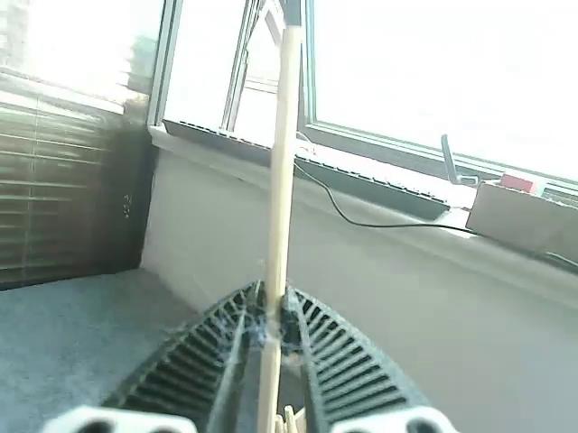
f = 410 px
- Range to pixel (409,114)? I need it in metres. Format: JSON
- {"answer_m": 0.820}
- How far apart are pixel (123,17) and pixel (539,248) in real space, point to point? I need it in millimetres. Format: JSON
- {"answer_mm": 605}
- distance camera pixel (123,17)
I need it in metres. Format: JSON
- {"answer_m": 0.585}
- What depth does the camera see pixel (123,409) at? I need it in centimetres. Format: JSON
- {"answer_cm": 7.5}
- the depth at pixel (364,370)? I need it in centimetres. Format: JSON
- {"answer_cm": 9.0}
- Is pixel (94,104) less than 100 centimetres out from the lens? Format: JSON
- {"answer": true}
